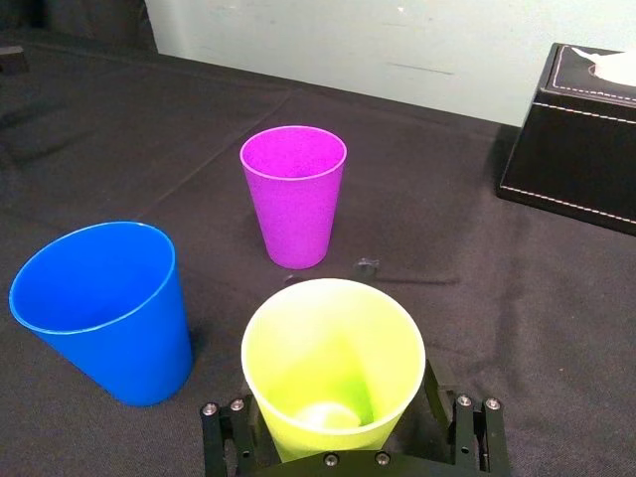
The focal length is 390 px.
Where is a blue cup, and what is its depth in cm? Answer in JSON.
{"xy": [103, 313], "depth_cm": 20.7}
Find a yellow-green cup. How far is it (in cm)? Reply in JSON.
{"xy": [332, 363], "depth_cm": 17.7}
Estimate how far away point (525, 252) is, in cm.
29.0
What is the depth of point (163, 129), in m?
0.42
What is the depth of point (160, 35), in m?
0.93
